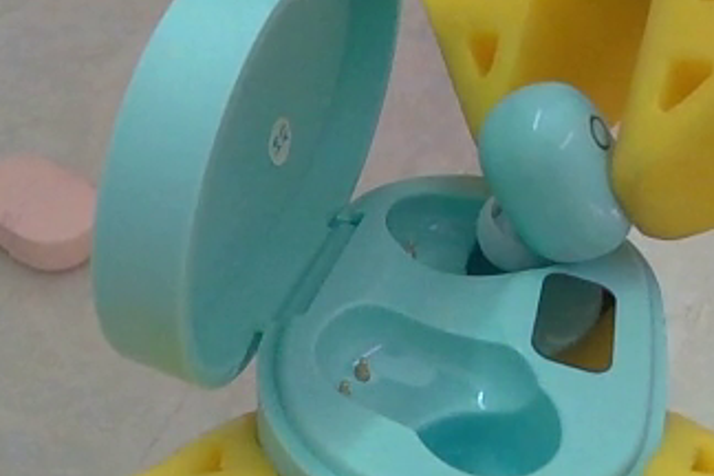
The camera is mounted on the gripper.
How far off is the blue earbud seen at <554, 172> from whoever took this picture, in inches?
3.5 in.
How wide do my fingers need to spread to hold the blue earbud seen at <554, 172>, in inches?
0.5 in.
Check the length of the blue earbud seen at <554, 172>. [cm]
2.0 cm.
